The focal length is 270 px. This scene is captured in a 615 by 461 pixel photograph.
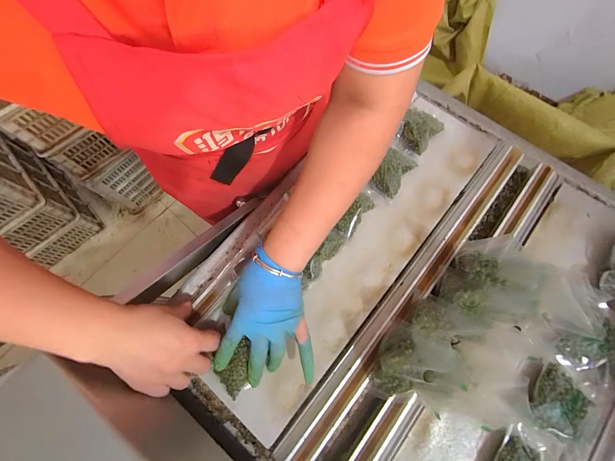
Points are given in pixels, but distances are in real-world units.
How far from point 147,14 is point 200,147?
0.12 m

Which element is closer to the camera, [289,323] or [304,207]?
[304,207]

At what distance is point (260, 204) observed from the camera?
48.0 centimetres

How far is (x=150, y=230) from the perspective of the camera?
1318mm

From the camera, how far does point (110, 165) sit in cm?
107.9

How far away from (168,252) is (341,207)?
120.1cm

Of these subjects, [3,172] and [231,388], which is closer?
[231,388]

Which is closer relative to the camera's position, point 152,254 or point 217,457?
point 217,457

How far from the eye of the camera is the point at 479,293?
333 mm

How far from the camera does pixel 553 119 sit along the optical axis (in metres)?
0.65

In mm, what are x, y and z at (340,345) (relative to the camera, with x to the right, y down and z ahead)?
(47, 167, 392)

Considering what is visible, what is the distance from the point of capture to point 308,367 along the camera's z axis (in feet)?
1.08

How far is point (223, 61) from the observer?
0.17m

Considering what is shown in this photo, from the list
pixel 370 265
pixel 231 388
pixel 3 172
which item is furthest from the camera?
pixel 3 172

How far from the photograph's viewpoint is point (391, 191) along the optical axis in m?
0.44

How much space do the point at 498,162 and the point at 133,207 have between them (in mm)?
1417

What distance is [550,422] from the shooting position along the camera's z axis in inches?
13.60

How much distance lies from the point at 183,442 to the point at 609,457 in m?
0.52

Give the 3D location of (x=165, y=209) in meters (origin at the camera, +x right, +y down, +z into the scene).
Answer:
(-0.693, -0.105, 1.327)

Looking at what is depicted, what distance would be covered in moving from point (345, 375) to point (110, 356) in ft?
0.92

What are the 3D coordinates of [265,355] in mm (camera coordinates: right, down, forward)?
(-53, 156, 338)

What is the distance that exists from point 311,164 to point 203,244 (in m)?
0.26

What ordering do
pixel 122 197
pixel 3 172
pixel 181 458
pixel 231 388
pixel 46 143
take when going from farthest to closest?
1. pixel 122 197
2. pixel 3 172
3. pixel 46 143
4. pixel 231 388
5. pixel 181 458
